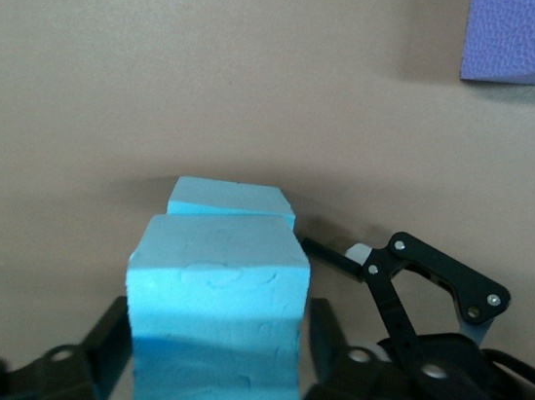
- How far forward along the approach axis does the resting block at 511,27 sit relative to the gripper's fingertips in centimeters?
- 3.3 centimeters
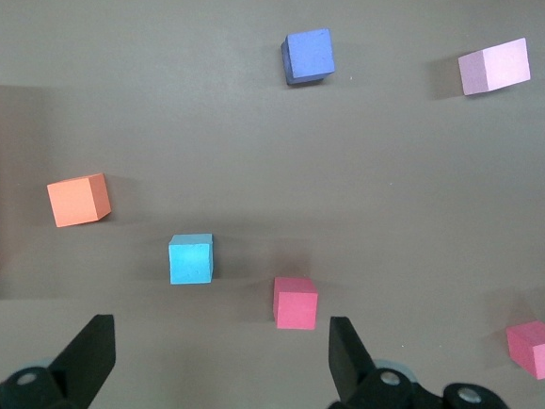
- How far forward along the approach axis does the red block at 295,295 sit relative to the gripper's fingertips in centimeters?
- 37.1 centimeters
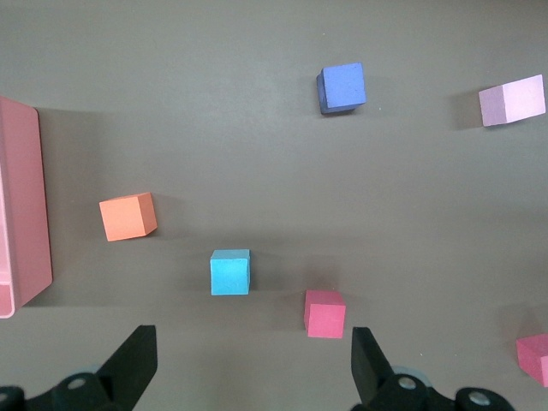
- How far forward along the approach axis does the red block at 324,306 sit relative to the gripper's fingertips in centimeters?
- 36.7 centimeters
